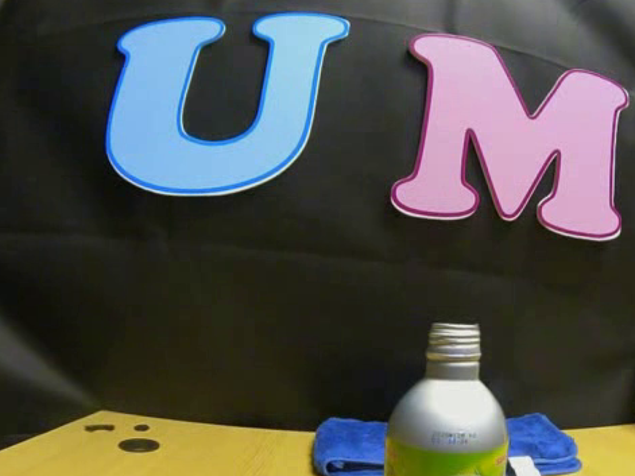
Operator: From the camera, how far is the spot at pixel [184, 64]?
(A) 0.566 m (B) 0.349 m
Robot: A
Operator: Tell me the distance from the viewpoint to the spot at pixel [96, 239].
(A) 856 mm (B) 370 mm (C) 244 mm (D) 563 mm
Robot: D
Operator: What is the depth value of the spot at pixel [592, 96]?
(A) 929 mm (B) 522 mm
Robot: B
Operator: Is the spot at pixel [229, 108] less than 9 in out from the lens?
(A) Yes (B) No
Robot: B
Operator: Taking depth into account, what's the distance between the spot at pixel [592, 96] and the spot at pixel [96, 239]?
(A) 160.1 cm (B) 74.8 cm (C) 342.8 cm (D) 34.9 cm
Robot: B
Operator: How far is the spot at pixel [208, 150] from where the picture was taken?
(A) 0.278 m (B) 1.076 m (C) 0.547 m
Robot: C
